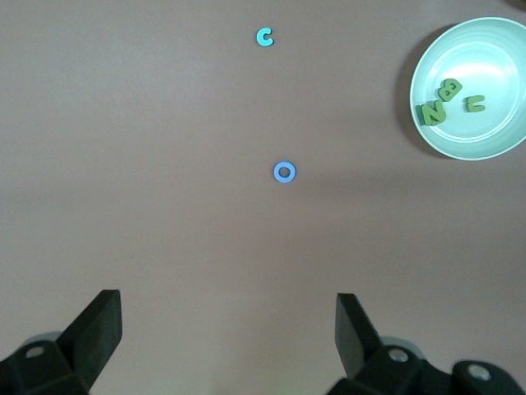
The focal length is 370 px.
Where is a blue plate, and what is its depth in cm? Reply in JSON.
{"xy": [481, 85], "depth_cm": 53.2}
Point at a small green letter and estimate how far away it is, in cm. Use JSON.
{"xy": [472, 106], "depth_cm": 53.3}
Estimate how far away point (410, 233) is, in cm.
59.0
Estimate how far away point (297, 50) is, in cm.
53.4
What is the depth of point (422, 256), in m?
0.60
